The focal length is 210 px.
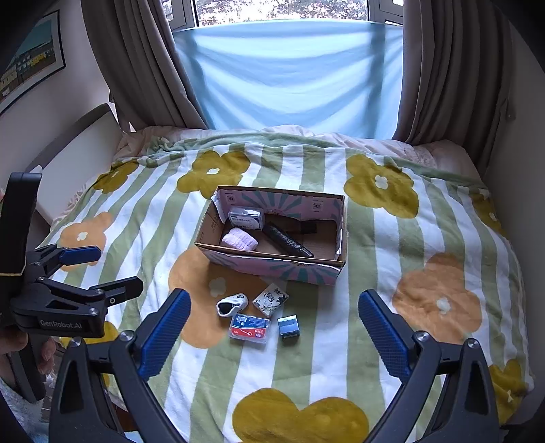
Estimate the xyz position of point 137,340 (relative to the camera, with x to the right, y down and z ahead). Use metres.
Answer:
(-0.052, 0.044, 0.059)

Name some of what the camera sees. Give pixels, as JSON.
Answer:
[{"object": "bed", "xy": [374, 238]}, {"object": "window", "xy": [282, 10]}, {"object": "pale blue sheet", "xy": [286, 75]}]

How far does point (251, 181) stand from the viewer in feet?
1.671

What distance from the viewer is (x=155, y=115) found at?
70.5cm

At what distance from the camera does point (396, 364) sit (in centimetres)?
6.0

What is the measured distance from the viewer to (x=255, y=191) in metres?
0.384

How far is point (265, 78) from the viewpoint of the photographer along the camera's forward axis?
0.628m

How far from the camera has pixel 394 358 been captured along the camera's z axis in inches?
2.48

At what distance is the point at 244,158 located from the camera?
0.563 m

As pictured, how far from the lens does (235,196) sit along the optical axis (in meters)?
0.399
